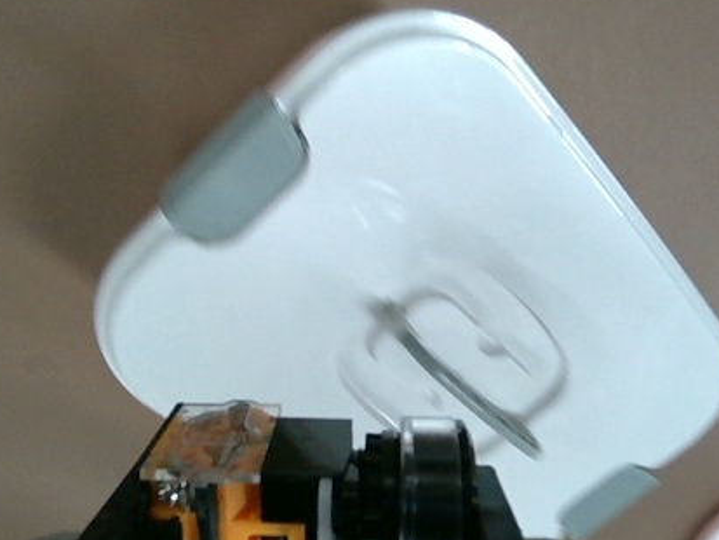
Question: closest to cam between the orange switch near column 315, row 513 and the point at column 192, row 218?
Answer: the orange switch near column 315, row 513

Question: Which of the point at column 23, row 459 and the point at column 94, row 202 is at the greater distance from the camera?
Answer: the point at column 23, row 459

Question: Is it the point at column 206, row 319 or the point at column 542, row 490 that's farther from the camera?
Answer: the point at column 542, row 490

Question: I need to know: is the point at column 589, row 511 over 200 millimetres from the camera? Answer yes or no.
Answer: yes

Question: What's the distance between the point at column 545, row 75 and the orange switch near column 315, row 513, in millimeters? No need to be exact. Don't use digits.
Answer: three hundred eighty-two millimetres

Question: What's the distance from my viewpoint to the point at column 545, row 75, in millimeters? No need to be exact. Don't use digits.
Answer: four hundred forty-three millimetres

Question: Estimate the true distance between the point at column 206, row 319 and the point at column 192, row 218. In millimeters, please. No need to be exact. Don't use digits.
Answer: fifty-two millimetres

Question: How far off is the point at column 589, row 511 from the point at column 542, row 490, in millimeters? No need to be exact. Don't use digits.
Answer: thirty-eight millimetres

